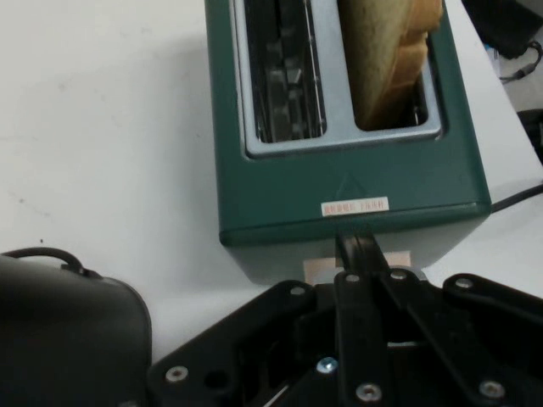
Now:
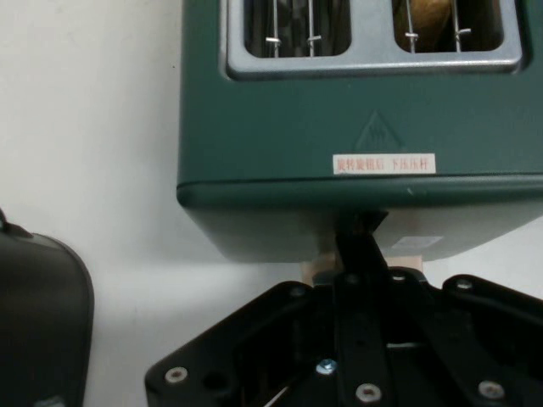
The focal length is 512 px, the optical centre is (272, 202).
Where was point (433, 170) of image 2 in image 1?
[387, 208]
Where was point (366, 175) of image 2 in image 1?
[344, 214]
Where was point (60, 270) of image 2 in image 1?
[127, 303]
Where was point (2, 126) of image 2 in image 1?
[67, 194]
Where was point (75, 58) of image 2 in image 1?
[120, 135]
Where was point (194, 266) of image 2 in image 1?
[228, 292]
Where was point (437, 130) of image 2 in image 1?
[388, 181]
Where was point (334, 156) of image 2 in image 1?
[322, 204]
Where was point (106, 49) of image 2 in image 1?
[143, 126]
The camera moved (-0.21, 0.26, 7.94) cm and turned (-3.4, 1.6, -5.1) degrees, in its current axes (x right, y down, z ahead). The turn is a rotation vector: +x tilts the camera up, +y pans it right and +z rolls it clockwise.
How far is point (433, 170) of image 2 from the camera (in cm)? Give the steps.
In image 1: (387, 208)
Lens distortion: small
Corrected for the turn = (387, 208) rotated by (3.4, -1.6, 5.1) degrees = (373, 187)
Disparity in x = 373 − 433 = -60 px
Pixels from centre = 373 − 272 = 101 px
Depth = (focal length × move right − pixels from centre × move ahead) / disparity = (512 × (-0.21) − 101 × 7.94) / (-60) = (-107.52 − 801.94) / (-60) = -909.46 / (-60) = 15.2 cm
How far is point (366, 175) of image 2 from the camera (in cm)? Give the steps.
In image 1: (344, 214)
Lens distortion: small
Corrected for the turn = (344, 214) rotated by (3.4, -1.6, 5.1) degrees = (329, 189)
Disparity in x = 329 − 366 = -37 px
Pixels from centre = 329 − 272 = 57 px
Depth = (focal length × move right − pixels from centre × move ahead) / disparity = (512 × (-0.21) − 57 × 7.94) / (-37) = (-107.52 − 452.58) / (-37) = -560.1 / (-37) = 15.1 cm
